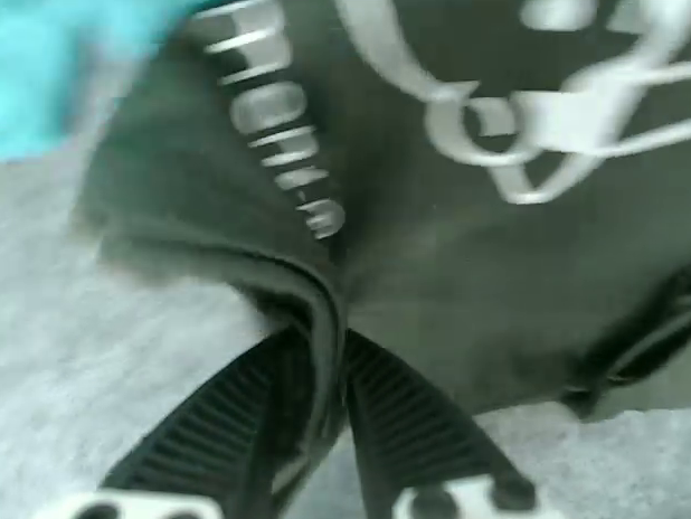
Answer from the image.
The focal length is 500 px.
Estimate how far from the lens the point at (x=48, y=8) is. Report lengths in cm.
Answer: 12.8 cm
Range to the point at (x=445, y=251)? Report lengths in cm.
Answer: 16.8 cm
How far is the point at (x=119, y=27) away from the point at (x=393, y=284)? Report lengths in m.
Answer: 0.109 m
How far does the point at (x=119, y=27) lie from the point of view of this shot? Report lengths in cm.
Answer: 13.0 cm
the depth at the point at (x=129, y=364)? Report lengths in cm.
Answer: 19.4 cm
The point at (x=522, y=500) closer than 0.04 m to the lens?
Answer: no
